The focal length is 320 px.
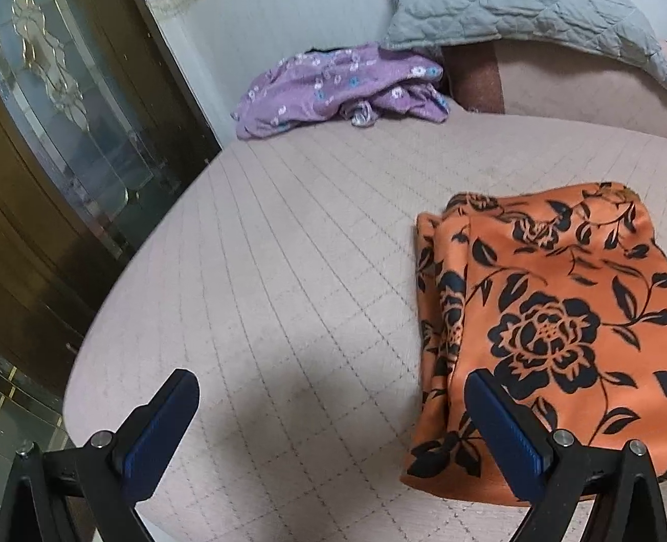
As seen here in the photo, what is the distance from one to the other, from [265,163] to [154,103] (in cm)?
65.1

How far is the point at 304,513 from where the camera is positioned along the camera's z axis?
16.9cm

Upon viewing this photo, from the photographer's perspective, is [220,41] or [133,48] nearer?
[133,48]

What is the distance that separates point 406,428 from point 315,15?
1014 mm

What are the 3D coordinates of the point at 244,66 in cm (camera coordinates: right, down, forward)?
(-30.7, -71.5, 89.6)

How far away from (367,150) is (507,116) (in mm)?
297

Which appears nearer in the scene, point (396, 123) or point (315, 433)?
point (315, 433)

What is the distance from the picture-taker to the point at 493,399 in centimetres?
8.6

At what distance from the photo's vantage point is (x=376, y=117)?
0.529 meters

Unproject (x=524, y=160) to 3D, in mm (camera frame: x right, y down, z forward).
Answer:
(270, -158, 366)

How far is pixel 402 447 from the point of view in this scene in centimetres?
18.6

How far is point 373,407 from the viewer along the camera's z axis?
21.2 cm

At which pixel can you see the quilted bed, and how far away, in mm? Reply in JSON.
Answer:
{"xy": [280, 262], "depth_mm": 352}

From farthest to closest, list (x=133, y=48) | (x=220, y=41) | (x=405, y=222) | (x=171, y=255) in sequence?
(x=220, y=41) → (x=133, y=48) → (x=171, y=255) → (x=405, y=222)

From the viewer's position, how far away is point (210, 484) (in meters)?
0.197

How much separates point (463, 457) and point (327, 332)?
6.56 inches

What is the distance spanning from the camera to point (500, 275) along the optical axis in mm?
194

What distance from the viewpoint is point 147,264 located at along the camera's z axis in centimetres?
45.9
